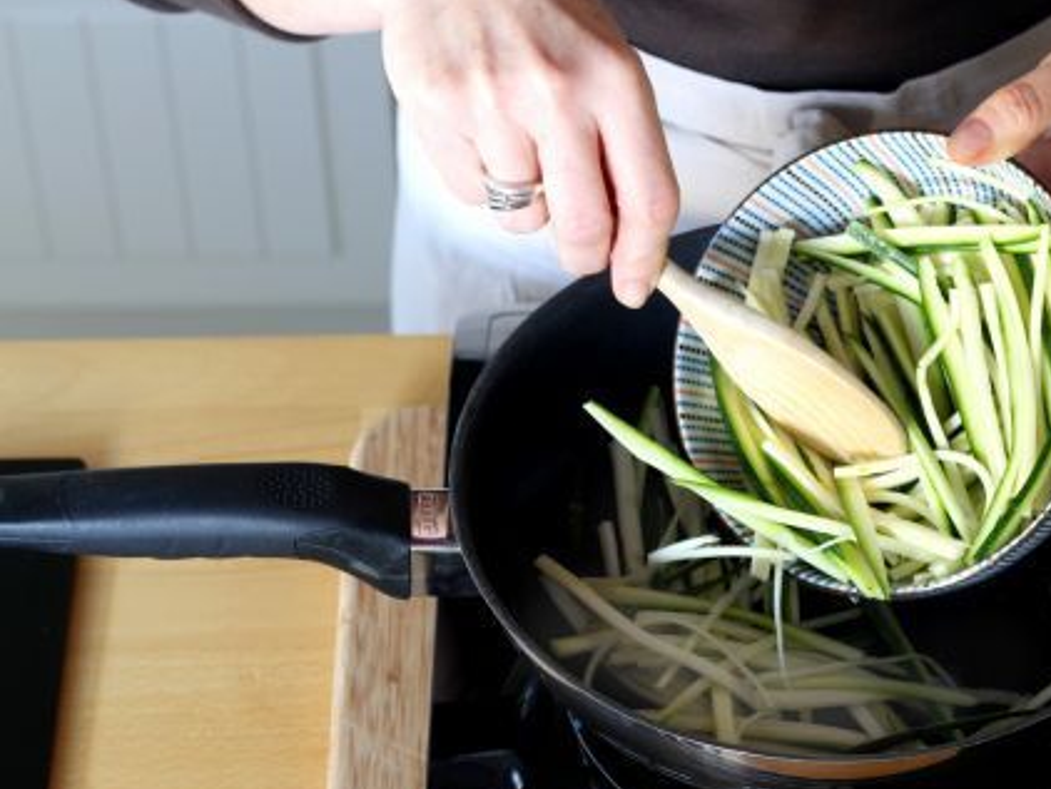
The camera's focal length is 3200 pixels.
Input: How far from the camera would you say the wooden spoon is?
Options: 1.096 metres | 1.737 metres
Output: 1.096 metres
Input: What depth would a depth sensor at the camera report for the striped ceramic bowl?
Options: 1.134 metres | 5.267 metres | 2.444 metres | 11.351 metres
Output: 1.134 metres
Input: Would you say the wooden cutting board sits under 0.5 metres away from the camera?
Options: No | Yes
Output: No
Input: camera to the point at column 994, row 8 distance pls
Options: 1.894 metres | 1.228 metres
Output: 1.228 metres
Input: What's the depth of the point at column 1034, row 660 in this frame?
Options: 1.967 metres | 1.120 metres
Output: 1.120 metres
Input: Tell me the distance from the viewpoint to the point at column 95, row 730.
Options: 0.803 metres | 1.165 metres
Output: 1.165 metres
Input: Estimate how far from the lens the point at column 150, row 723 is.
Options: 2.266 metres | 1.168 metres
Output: 1.168 metres
